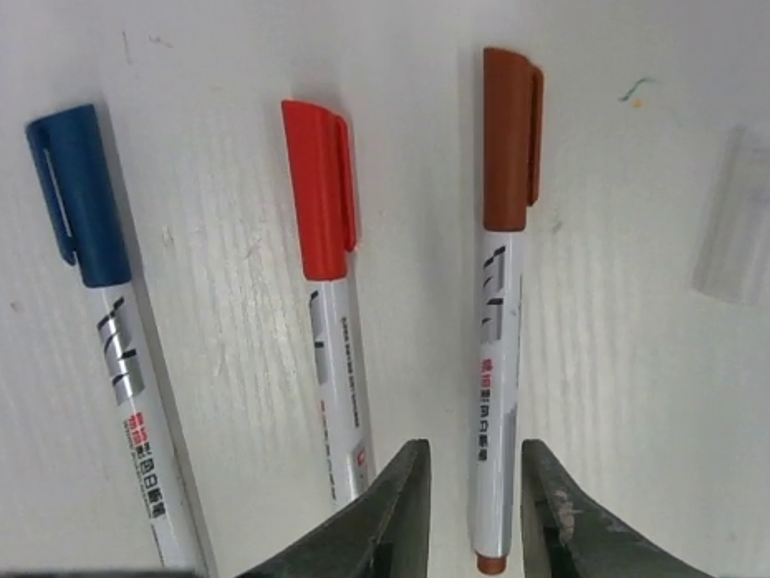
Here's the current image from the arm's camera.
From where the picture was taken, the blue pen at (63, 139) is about 0.14m away.
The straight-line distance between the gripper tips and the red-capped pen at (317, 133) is 0.08m.
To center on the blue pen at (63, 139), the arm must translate left.
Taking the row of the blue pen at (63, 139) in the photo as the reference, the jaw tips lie below it.
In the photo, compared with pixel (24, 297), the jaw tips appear lower.
